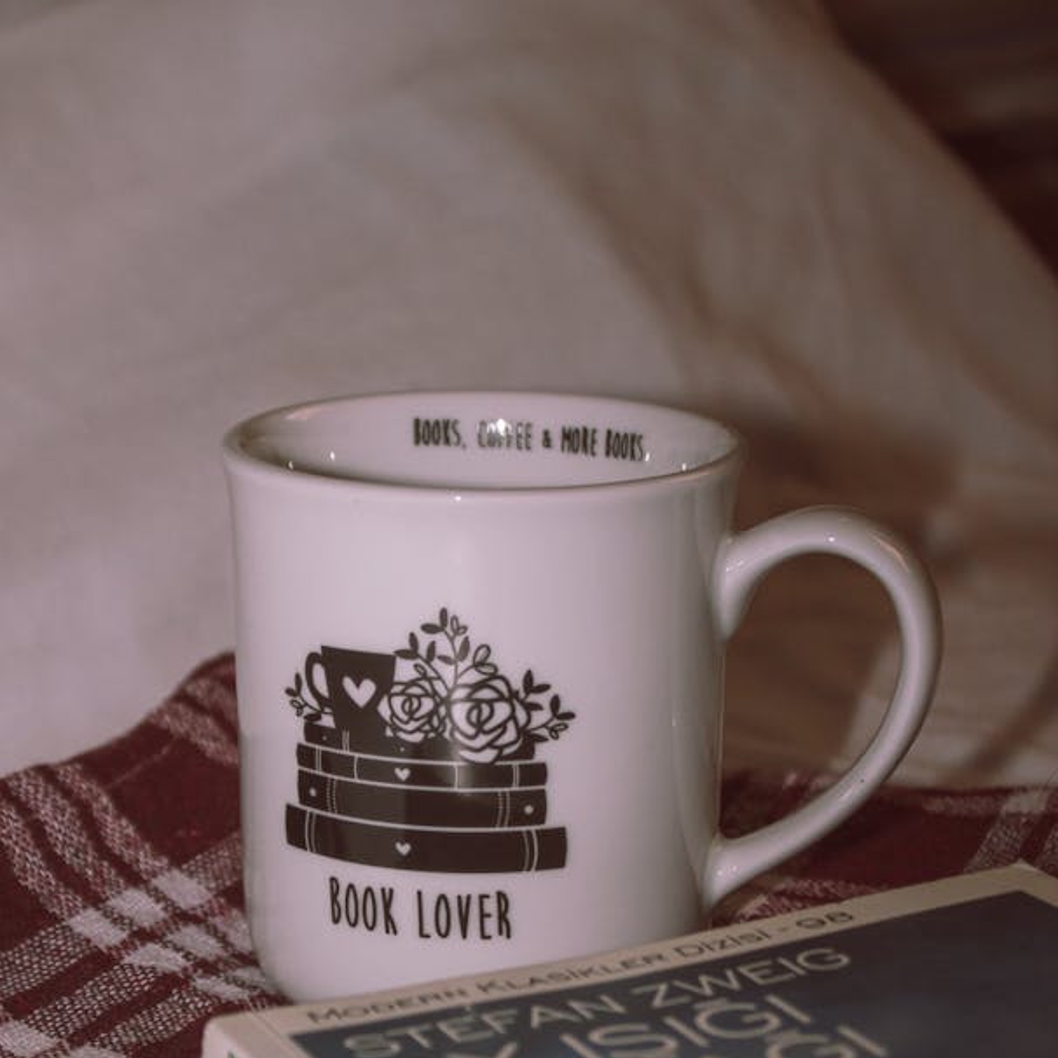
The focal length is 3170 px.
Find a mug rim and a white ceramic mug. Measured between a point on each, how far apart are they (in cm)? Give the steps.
Mug rim: at (475, 493), depth ≈ 50.7 cm
White ceramic mug: at (505, 678), depth ≈ 51.8 cm
Gap in the image plane ≈ 2.9 cm
Depth gap = 51.8 − 50.7 = 1.1 cm
Distance = √(gap in the image plane² + depth gap²) = √(2.9² + 1.1²) = 3.1 cm
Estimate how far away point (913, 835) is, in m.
0.63
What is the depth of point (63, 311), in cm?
73.3
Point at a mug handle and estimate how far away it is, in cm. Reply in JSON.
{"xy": [905, 695], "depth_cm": 54.7}
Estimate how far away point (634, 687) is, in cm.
52.7
